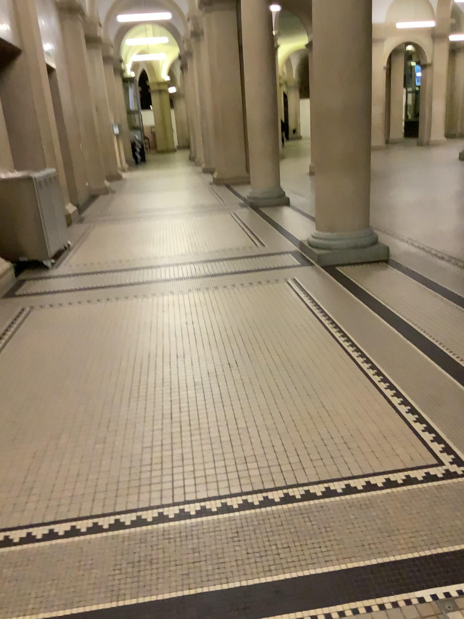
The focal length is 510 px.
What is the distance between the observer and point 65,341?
3.62 meters

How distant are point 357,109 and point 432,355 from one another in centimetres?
271

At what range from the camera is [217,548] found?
1720 millimetres

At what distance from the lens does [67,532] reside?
1.84 meters

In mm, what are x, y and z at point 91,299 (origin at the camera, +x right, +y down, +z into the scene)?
(-1226, -25, 4512)

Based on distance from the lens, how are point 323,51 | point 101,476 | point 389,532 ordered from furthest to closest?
1. point 323,51
2. point 101,476
3. point 389,532

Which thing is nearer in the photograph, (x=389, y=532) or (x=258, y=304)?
(x=389, y=532)

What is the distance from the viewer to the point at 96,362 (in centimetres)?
322

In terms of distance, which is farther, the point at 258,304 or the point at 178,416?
the point at 258,304

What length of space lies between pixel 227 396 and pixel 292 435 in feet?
1.61

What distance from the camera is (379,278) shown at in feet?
14.5

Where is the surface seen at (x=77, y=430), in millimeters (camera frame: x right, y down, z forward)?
(-747, 620, 2488)

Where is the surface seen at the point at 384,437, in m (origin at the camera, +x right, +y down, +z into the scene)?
(0.67, 0.59, 2.23)

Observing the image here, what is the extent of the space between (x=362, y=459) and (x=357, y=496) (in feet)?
0.72

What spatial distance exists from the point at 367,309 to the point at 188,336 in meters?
1.30

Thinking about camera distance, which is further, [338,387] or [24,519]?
[338,387]

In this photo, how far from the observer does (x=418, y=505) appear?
6.04 ft

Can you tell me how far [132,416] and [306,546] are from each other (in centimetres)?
118

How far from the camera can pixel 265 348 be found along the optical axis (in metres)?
3.23

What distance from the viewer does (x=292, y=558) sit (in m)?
1.65

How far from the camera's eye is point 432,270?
4430mm

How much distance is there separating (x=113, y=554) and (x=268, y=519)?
1.79 feet

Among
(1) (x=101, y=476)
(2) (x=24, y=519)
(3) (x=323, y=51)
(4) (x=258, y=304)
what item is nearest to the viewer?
(2) (x=24, y=519)
